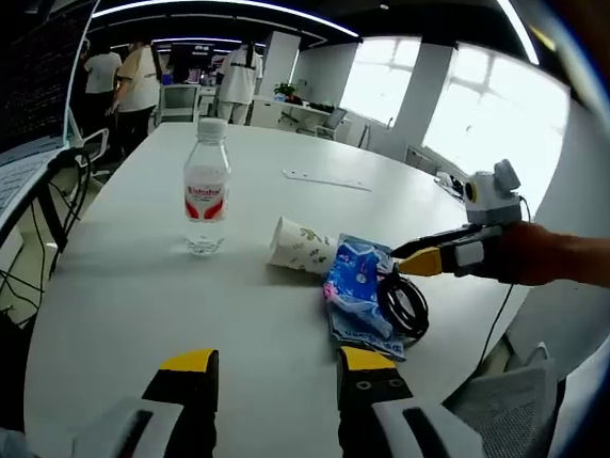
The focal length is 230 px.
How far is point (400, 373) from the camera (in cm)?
22.2
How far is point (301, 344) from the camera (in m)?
0.235
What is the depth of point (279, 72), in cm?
433.2
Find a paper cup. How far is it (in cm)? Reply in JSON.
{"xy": [300, 248], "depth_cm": 27.2}
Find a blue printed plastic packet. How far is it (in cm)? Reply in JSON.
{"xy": [350, 288], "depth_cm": 29.1}
